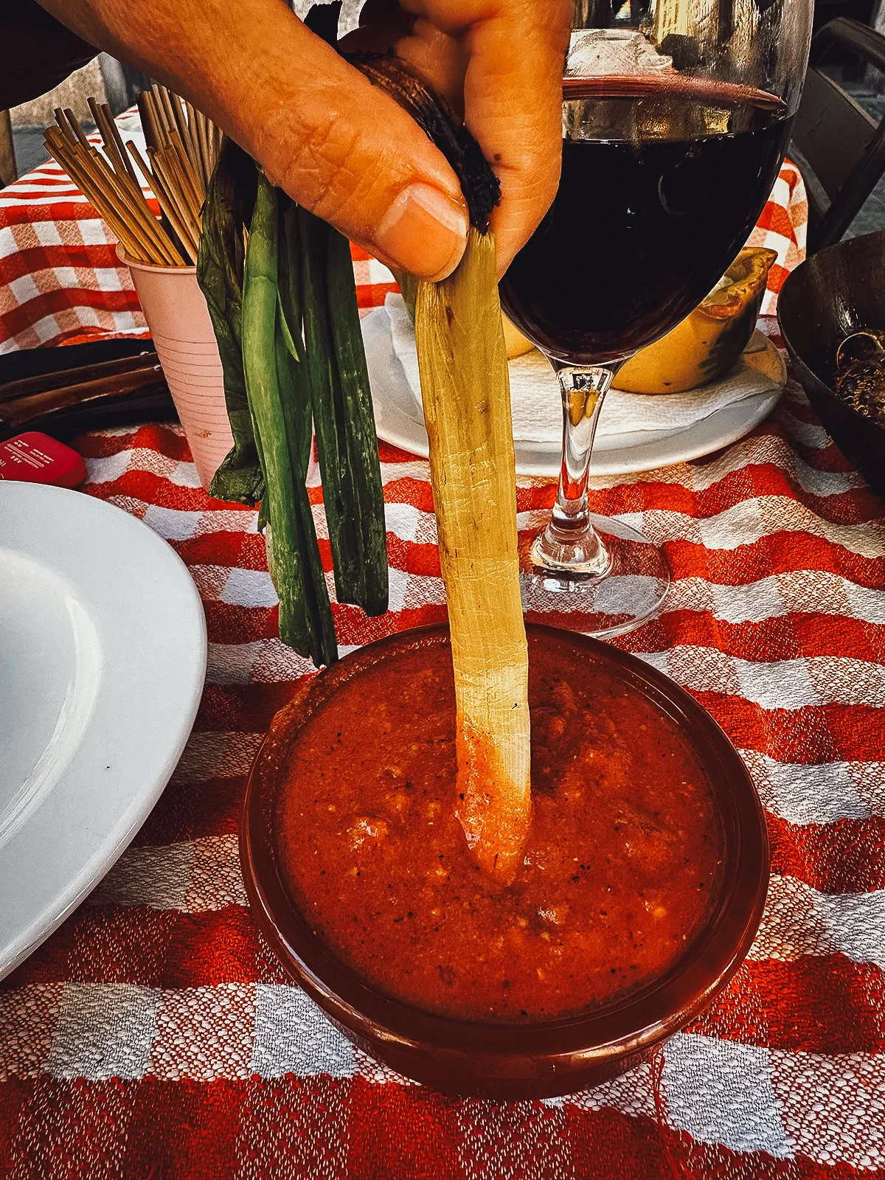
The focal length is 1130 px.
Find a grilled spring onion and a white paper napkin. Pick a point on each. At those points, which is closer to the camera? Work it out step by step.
Grilled spring onion: at (477, 550), depth: about 29.2 cm
White paper napkin: at (615, 408), depth: about 55.3 cm
Compare the depths: 29.2 < 55.3
Closer: grilled spring onion
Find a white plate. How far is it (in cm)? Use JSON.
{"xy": [540, 452], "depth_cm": 55.5}
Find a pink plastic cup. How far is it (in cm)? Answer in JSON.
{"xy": [186, 358], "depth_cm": 48.7}
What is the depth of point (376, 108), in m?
0.23
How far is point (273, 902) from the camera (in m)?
0.30
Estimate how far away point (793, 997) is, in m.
0.34
